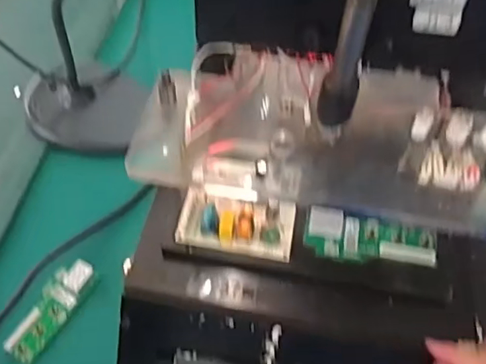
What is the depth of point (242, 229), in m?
0.401
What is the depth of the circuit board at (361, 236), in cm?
40.6
